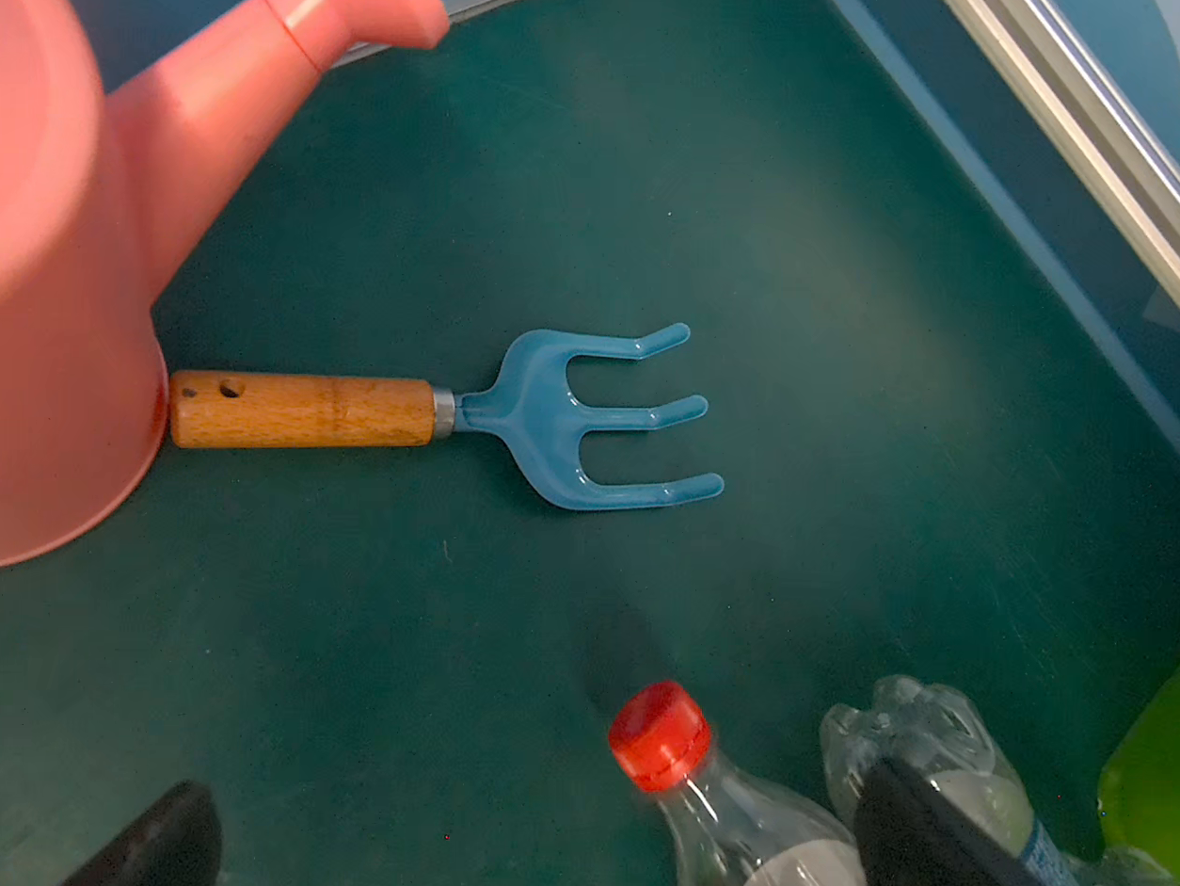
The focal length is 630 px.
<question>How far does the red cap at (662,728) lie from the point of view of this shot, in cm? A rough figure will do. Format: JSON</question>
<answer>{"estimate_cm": 19}</answer>
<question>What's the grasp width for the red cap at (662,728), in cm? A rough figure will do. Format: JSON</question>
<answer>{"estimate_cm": 3}</answer>
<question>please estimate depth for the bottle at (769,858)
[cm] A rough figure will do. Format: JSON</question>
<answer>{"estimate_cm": 19}</answer>
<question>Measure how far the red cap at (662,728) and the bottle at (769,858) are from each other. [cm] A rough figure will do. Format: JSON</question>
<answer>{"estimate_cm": 5}</answer>
